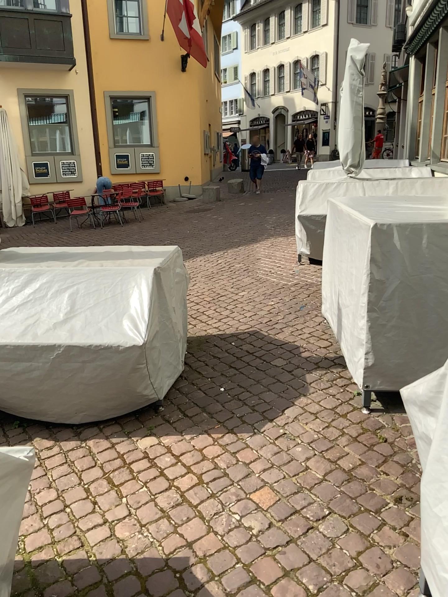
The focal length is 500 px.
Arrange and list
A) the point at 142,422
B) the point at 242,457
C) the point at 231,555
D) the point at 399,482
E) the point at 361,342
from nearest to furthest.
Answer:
the point at 231,555
the point at 399,482
the point at 242,457
the point at 361,342
the point at 142,422

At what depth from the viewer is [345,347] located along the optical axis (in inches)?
117

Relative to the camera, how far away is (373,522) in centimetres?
191

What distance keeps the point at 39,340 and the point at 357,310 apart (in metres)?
1.68

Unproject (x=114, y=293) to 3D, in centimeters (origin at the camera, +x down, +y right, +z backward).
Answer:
(1, -60, -273)

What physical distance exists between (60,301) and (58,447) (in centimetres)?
79

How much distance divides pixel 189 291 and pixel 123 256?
200 centimetres

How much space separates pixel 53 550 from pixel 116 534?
24cm

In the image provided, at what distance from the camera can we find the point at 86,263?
287 cm

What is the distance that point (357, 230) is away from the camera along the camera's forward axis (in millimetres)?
2564

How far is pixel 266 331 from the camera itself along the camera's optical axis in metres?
3.85

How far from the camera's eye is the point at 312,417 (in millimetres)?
2648

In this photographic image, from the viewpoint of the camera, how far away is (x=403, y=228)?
2.42m

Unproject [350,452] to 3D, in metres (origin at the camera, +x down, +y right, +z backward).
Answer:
(0.75, 0.59, -2.32)

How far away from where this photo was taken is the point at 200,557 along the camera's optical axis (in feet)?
5.97

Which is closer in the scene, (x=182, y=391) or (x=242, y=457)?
(x=242, y=457)

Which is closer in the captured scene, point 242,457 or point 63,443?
point 242,457

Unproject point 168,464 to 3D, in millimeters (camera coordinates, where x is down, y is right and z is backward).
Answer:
(830, -265, -2393)

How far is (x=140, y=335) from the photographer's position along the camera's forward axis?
8.45ft

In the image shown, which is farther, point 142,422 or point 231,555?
point 142,422

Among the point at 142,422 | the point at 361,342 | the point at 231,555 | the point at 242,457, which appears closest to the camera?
the point at 231,555

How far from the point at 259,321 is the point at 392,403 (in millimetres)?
1537

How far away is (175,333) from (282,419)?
88 cm
